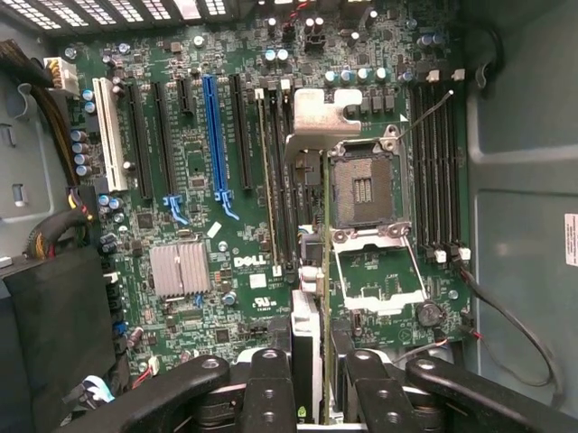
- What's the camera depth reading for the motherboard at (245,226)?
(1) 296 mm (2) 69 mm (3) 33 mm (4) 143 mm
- (1)
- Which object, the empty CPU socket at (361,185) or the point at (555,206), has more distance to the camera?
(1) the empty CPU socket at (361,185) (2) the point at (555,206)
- (1)
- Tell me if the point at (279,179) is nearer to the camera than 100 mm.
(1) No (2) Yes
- (1)
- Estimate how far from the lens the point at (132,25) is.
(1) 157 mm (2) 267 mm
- (2)
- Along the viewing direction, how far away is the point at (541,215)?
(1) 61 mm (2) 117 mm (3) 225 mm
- (3)
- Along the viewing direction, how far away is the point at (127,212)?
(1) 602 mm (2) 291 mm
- (2)
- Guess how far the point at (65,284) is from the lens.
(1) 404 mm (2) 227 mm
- (2)
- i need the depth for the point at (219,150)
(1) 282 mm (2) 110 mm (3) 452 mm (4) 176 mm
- (1)
